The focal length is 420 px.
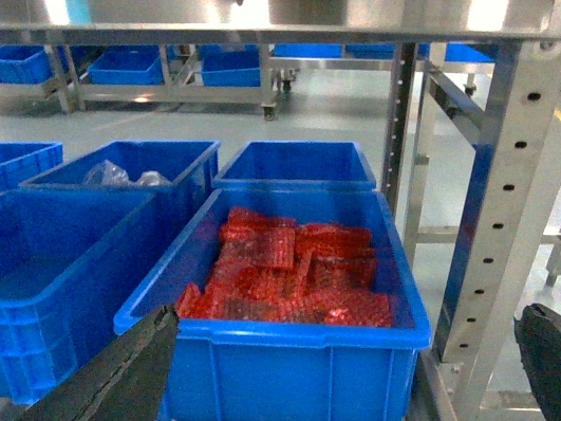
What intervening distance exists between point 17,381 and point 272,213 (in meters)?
0.519

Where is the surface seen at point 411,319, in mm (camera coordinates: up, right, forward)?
(-126, 150, 475)

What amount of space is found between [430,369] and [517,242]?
21.9 cm

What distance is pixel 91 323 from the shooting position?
634 millimetres

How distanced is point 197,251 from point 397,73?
0.650m

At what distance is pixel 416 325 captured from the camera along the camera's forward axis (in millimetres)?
459

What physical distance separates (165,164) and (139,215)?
23.14 inches

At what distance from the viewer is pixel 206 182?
1.207 metres

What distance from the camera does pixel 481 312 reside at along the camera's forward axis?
541mm

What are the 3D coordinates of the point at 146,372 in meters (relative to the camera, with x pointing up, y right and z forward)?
(-0.032, -0.026, 0.084)

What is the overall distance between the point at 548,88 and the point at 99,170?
1.069m

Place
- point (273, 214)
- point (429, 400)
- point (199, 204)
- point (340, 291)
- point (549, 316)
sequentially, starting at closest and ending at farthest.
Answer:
point (549, 316) → point (429, 400) → point (340, 291) → point (273, 214) → point (199, 204)

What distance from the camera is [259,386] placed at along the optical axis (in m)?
0.493

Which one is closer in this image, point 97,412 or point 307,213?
point 97,412

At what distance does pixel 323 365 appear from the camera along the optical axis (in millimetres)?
469

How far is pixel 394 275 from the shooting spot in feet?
1.970

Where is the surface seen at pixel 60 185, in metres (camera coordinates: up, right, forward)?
(0.053, -0.474, 0.947)

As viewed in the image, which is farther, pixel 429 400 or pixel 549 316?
pixel 429 400

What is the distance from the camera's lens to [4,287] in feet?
2.806

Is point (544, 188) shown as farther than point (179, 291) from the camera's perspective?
No

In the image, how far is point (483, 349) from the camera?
628mm

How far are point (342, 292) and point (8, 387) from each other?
0.467m

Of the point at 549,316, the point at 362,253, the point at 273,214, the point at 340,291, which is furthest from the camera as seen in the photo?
the point at 273,214
